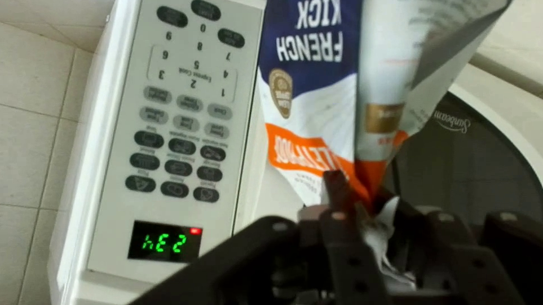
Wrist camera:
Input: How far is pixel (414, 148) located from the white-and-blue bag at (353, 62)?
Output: 23.4 cm.
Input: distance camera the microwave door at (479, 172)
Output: 37.6 cm.
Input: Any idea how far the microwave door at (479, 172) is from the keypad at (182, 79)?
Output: 28.5 cm.
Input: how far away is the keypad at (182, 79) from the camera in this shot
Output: 23.5 cm.
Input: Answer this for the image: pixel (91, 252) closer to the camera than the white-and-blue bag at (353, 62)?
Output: No.
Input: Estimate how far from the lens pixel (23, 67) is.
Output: 48.6 cm.
